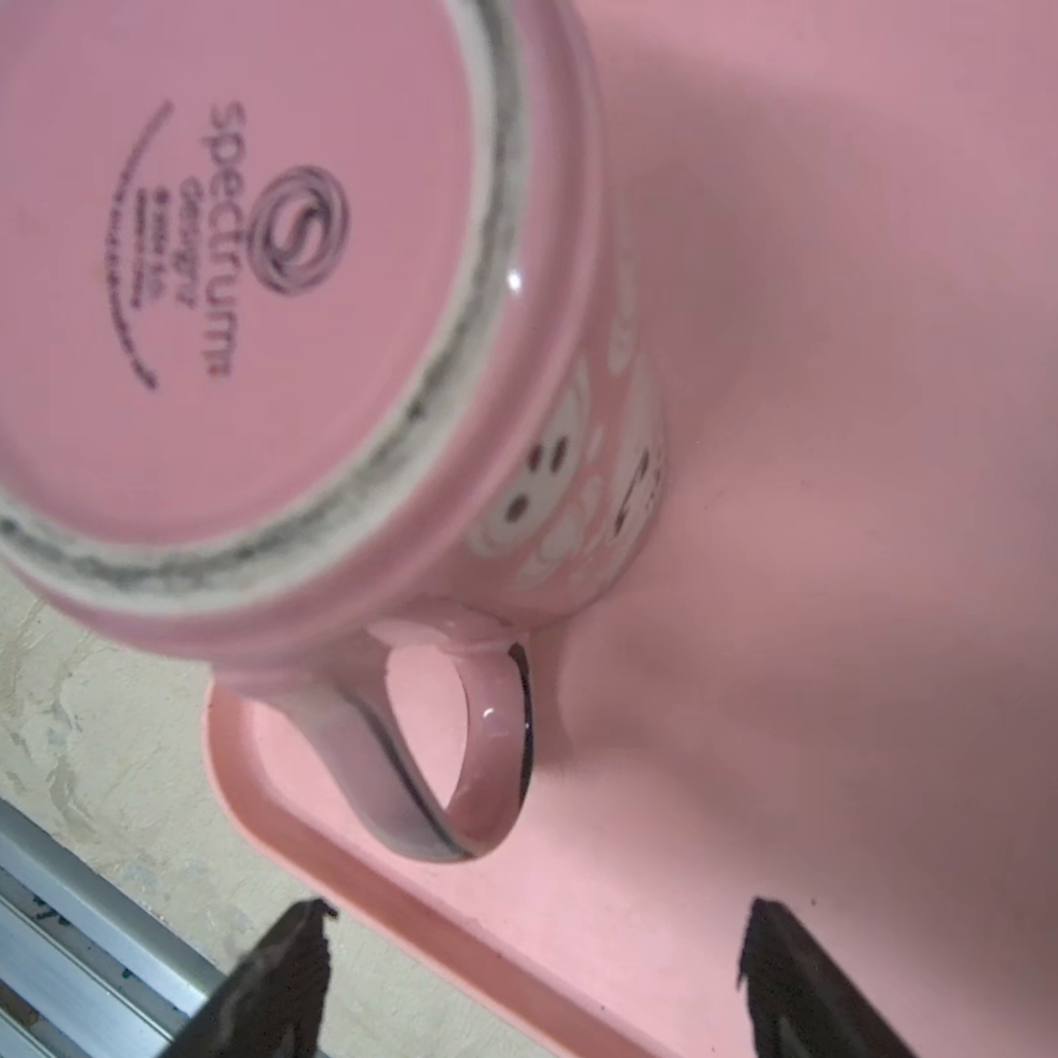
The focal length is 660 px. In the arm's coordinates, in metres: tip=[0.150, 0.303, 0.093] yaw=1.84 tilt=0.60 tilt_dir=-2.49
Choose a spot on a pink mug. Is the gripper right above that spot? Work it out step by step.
Pink mug: pixel (285, 399)
Going straight down, the gripper lands at: (602, 810)
Gap right in the image ≈ -0.014 m
Gap up in the image ≈ 0.064 m
Image right, in the arm's axes = (cos(yaw), sin(yaw)) = (cos(1.84), sin(1.84)) = (-0.266, 0.964)
Image up, in the arm's axes = (-sin(yaw), cos(yaw)) = (-0.964, -0.266)
Move = gap right × image right + gap up × image up = -0.014 × (-0.266, 0.964) + 0.064 × (-0.964, -0.266) = (-0.058, -0.031) m
Goal = tip + move = (0.150, 0.303) + (-0.058, -0.031) = (0.092, 0.272) m
Length of the move = √((-0.058)² + (-0.031)²) = 0.066 m
Lined up (within 0.02 m)? 0.066 ≥ 0.02, so no
